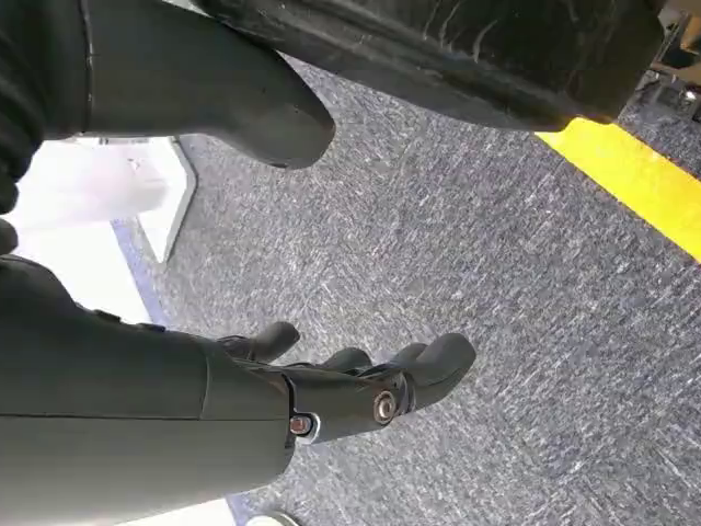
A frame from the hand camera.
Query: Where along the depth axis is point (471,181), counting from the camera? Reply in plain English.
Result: Point (471,181) lies at roughly 887 millimeters from the camera.
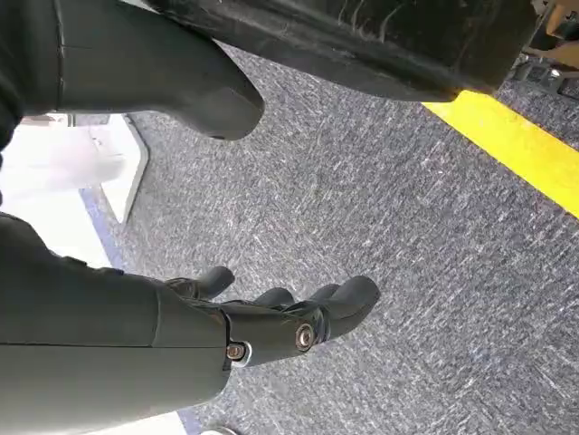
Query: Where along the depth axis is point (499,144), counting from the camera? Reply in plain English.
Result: Point (499,144) lies at roughly 706 millimeters from the camera.
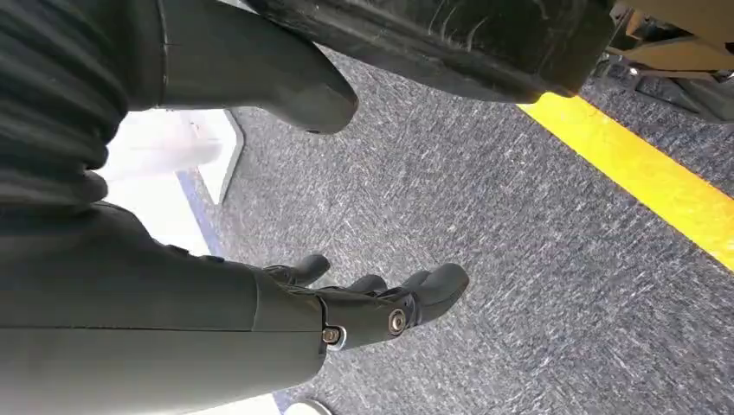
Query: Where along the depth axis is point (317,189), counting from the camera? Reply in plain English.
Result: Point (317,189) lies at roughly 1339 millimeters from the camera.
